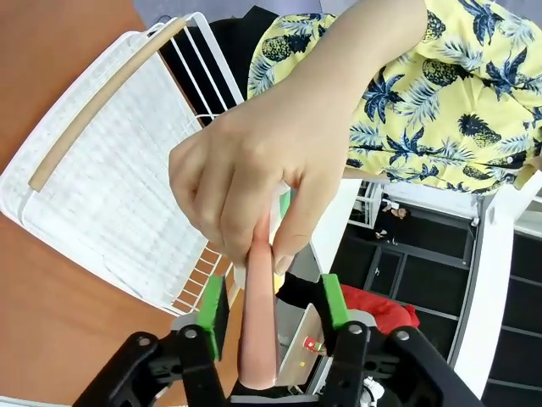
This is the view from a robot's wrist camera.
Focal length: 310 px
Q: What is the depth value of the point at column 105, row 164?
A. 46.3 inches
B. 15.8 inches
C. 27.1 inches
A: B.
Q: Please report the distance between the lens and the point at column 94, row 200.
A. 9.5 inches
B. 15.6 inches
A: B.
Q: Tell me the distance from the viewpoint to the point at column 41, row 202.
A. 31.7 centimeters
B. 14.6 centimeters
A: A.
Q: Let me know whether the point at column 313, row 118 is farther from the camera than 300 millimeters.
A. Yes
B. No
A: B.
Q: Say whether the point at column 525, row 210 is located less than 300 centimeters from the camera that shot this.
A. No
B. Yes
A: A.
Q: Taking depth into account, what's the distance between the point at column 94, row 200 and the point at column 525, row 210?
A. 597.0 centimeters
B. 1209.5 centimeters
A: A.
